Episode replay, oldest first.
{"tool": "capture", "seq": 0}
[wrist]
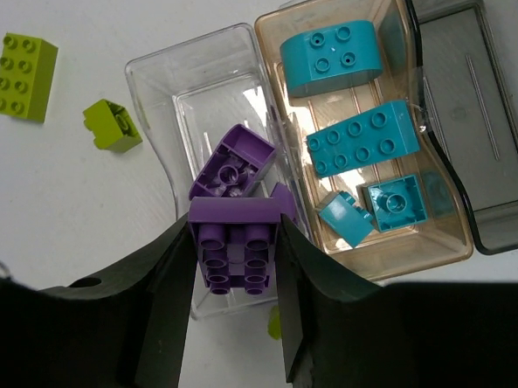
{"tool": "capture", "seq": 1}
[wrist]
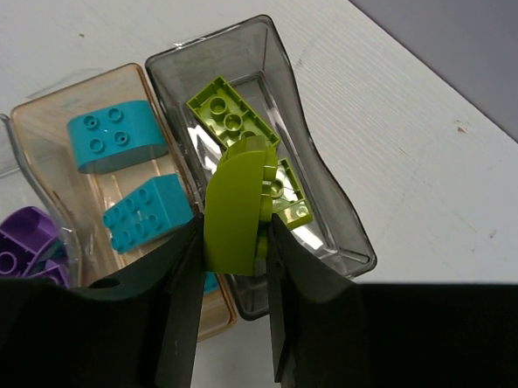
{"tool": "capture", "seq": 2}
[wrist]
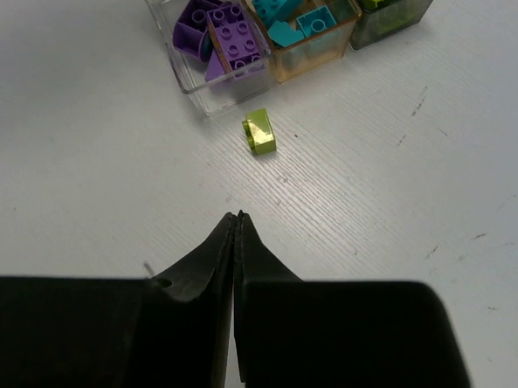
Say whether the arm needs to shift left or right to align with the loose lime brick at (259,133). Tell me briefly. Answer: Confirmed: right.
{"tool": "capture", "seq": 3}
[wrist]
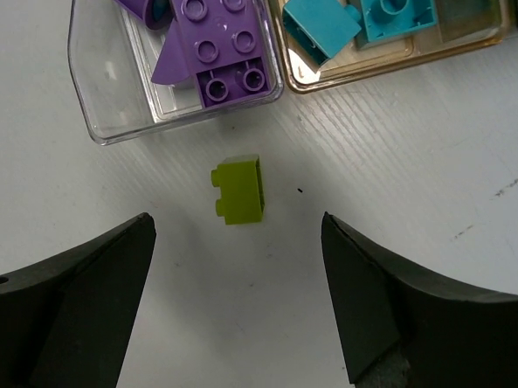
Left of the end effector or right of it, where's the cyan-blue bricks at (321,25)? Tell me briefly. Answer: My answer: right.
